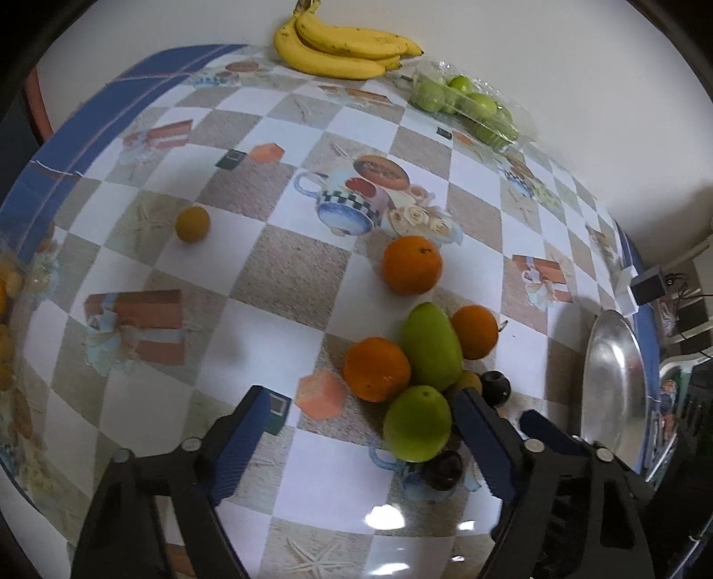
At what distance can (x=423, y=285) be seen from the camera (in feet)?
0.56

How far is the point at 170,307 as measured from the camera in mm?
146

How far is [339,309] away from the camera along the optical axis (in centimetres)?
17.6

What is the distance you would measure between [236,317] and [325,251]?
7.5cm

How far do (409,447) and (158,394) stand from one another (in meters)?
0.15

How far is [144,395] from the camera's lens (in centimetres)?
12.5

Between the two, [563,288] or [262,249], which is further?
[563,288]

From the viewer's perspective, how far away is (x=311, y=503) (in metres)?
0.13

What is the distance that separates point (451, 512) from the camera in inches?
5.92

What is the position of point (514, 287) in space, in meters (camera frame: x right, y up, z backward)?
(0.141, 0.025, -0.223)

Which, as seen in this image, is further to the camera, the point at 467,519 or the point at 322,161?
the point at 322,161

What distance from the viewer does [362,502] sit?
141 mm

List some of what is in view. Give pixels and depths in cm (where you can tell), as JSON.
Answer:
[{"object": "small yellow fruit", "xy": [192, 223], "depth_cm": 14.8}, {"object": "black box", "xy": [648, 287]}]

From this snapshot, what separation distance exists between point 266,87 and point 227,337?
0.988 ft

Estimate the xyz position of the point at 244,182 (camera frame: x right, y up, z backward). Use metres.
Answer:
(-0.093, 0.104, -0.186)

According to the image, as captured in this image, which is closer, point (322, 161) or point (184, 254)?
point (184, 254)

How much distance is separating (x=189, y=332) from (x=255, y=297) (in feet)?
0.16

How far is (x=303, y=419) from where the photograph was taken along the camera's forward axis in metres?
0.15
